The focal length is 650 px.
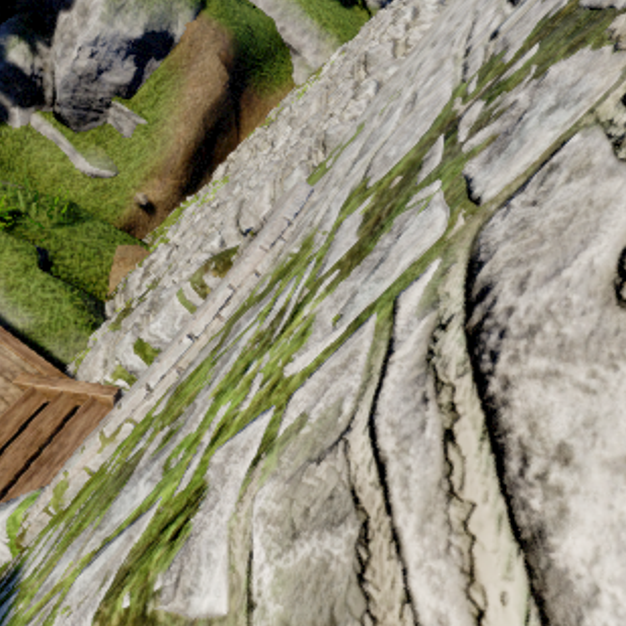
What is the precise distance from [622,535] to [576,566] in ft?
0.16

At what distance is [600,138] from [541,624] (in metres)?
0.65

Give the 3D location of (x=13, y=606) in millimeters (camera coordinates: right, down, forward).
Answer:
(-1030, 1020, 2279)

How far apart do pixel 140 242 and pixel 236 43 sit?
3797 mm

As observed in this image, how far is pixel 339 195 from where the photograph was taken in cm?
314

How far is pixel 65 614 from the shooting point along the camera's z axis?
1509mm

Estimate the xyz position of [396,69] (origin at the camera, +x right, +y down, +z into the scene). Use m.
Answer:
(1.07, -3.04, 8.18)

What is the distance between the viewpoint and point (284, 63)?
41.3ft

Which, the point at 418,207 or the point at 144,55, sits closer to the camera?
the point at 418,207

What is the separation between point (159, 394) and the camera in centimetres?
324

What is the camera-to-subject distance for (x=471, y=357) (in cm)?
75

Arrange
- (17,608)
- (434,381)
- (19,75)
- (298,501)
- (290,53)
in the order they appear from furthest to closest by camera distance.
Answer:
1. (290,53)
2. (19,75)
3. (17,608)
4. (298,501)
5. (434,381)

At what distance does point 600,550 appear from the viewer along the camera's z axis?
53 cm

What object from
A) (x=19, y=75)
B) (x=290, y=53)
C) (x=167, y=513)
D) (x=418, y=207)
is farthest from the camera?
(x=290, y=53)

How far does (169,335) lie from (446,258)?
580 cm

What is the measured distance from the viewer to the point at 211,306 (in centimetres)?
339

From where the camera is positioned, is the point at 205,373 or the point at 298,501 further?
the point at 205,373

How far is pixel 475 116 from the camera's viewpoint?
1.75 m

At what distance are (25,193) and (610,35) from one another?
10077 mm

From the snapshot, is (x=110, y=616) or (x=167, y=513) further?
(x=167, y=513)

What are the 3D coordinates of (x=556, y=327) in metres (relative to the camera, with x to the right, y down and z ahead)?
(0.26, 0.02, 0.67)

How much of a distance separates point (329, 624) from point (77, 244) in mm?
9799

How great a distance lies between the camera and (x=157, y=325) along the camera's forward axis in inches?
261
